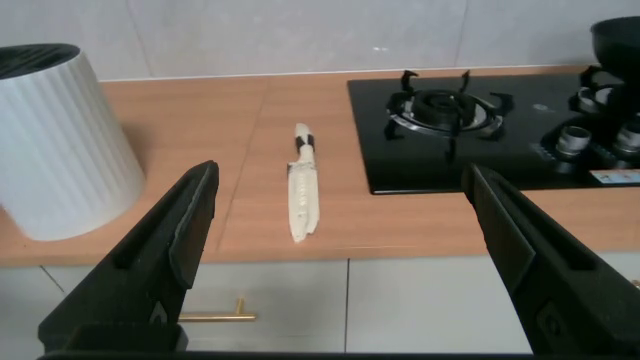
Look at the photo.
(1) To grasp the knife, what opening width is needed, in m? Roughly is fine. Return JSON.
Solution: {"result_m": 0.04}
